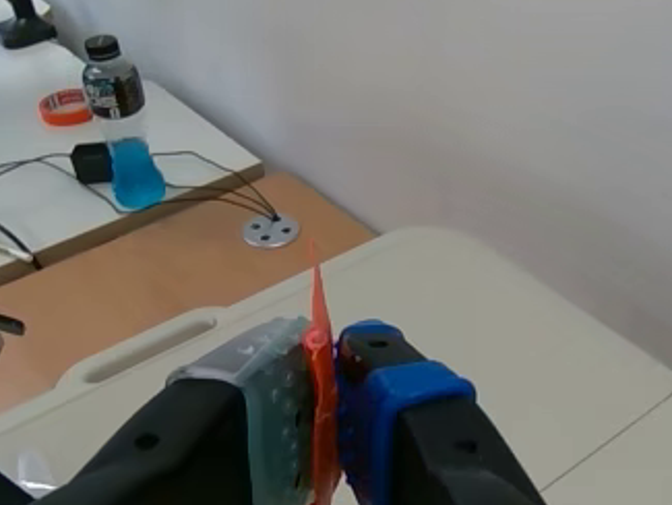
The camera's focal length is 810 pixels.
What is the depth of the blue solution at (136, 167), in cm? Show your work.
Physical size ≈ 9.0 cm
Opposite edges: (133, 140), (141, 208)
Size in pixels = √((141 - 133)² + (208 - 140)²) = 68 px
Distance from the camera = focal length · physical size / size in pixels = 810 · 9.0 / 68 = 107.2 cm
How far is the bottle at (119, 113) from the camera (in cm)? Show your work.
Physical size ≈ 22.6 cm
Opposite edges: (100, 35), (143, 208)
Size in pixels = √((143 - 100)² + (208 - 35)²) = 178 px
Distance from the camera = focal length · physical size / size in pixels = 810 · 22.6 / 178 = 102.8 cm
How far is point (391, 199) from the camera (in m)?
1.002
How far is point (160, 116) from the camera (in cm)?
127.9
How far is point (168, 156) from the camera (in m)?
1.190
